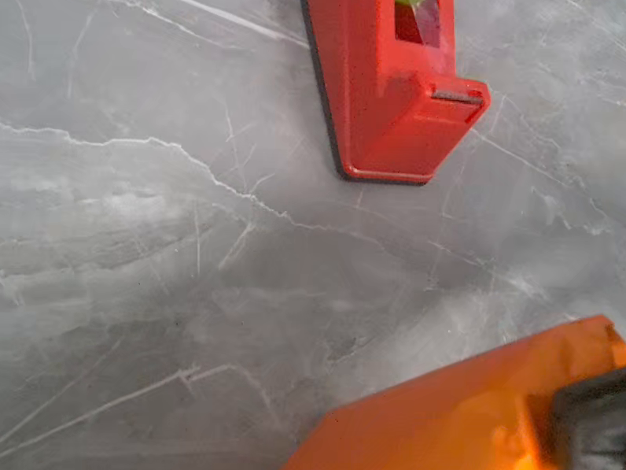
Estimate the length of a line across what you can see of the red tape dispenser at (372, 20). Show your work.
Real size: about 7.9 cm
Edge pixels: (307, 35), (452, 4)
Size in the image = sqrt((452 - 307)^2 + (35 - 4)^2) = 148 px
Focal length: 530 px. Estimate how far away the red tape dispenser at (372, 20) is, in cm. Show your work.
Distance from the camera = focal length * real size / size in the image = 530 * 7.9 / 148 = 28.3 cm
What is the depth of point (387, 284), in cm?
27.8
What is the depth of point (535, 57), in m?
0.410
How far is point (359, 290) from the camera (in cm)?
27.0
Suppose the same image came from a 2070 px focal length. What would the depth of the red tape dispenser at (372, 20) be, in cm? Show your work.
Distance from the camera = focal length * real size / size in the image = 2070 * 7.9 / 148 = 110.5 cm
